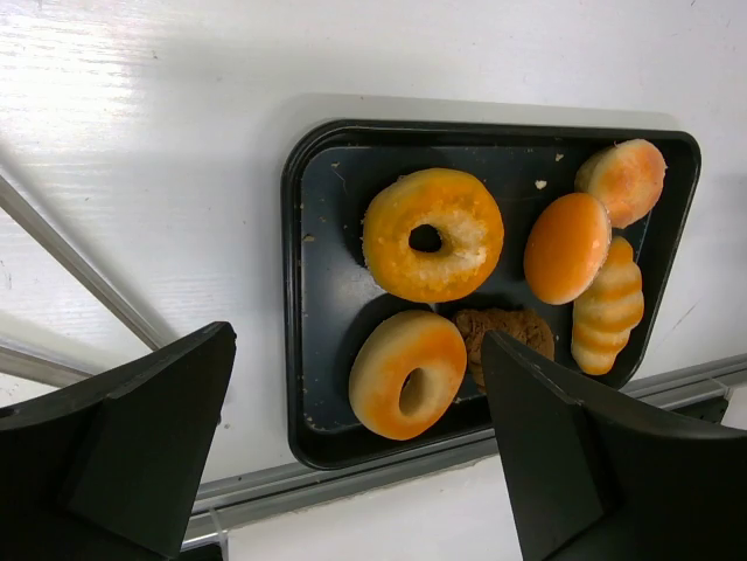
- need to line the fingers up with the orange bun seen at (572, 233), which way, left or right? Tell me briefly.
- To line up with the orange bun seen at (572, 233), the gripper must shift right.
